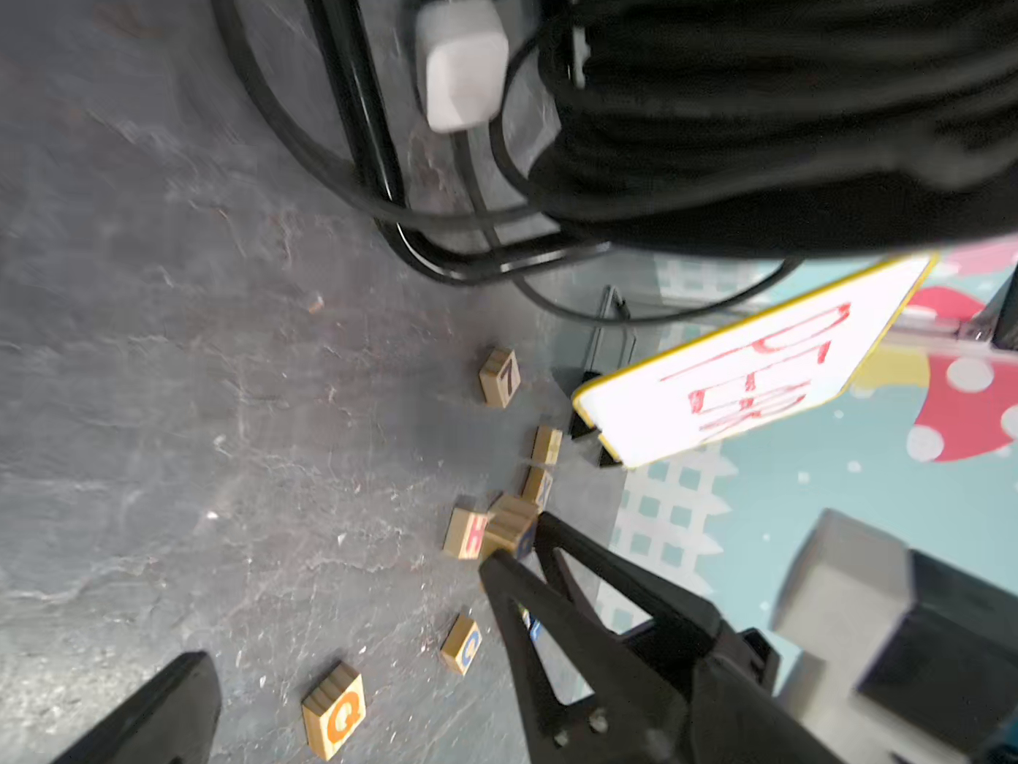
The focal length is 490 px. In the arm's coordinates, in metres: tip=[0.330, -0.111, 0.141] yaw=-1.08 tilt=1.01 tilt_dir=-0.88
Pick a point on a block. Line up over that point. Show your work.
Block: at (334, 709)
Going straight down, the gripper lands at: (123, 506)
Error right in the image ≈ 0.068 m
Error up in the image ≈ -0.134 m
Image right, in the arm's axes = (cos(yaw), sin(yaw)) = (cos(-1.08), sin(-1.08)) = (0.471, -0.882)
Image up, in the arm's axes = (-sin(yaw), cos(yaw)) = (0.882, 0.471)
Move = error right × image right + error up × image up = 0.068 × (0.471, -0.882) + (-0.134) × (0.882, 0.471) = (-0.086, -0.123) m
New position = tip + move = (0.330, -0.111) + (-0.086, -0.123) = (0.244, -0.234) m
Length of the move = √((-0.086)² + (-0.123)²) = 0.150 m
Lined up to begin with (within 0.02 m)? 0.150 ≥ 0.02, so no
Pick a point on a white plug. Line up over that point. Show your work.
White plug: at (460, 39)
Going straight down, the gripper lands at: (123, 506)
Error right in the image ≈ 0.136 m
Error up in the image ≈ 0.151 m
Image right, in the arm's axes = (cos(yaw), sin(yaw)) = (cos(-1.08), sin(-1.08)) = (0.471, -0.882)
Image up, in the arm's axes = (-sin(yaw), cos(yaw)) = (0.882, 0.471)
Move = error right × image right + error up × image up = 0.136 × (0.471, -0.882) + 0.151 × (0.882, 0.471) = (0.197, -0.049) m
New position = tip + move = (0.330, -0.111) + (0.197, -0.049) = (0.527, -0.160) m
Length of the move = √(0.197² + (-0.049)²) = 0.203 m
Lined up to begin with (within 0.02 m)? 0.203 ≥ 0.02, so no
